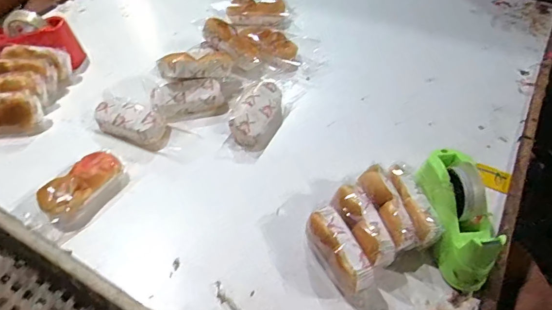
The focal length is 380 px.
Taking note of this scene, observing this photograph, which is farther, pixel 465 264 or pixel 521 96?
pixel 521 96

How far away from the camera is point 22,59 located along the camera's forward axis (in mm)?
806

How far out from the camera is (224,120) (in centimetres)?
74.6

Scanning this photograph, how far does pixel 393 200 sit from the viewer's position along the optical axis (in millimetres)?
578

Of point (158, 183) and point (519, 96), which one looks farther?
point (519, 96)

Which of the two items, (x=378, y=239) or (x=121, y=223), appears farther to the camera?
(x=121, y=223)

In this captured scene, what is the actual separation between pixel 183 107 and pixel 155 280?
1.131 feet

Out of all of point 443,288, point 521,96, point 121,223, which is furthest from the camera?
point 521,96

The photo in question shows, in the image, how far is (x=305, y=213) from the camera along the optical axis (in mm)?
633

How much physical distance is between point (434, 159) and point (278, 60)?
17.34 inches

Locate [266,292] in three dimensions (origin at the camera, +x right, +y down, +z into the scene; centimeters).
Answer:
(-1.4, 20.3, 56.1)

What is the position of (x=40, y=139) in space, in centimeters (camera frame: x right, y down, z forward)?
(-46.7, -3.0, 76.6)

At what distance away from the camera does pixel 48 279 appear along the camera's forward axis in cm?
50.5

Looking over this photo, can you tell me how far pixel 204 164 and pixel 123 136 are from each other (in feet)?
0.54

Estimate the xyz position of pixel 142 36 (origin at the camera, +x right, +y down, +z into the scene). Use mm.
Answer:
(-347, -309, 1008)

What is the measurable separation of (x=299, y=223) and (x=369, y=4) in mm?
760

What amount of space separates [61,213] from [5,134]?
0.885 feet

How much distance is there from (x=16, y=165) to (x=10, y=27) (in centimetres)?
34.9

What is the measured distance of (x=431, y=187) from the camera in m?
0.59

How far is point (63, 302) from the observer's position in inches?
19.24

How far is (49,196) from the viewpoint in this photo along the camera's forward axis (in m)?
0.62

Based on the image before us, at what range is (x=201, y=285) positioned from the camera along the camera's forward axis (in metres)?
0.57

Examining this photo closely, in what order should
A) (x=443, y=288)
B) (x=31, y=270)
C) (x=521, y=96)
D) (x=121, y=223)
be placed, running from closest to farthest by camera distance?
(x=31, y=270) → (x=443, y=288) → (x=121, y=223) → (x=521, y=96)
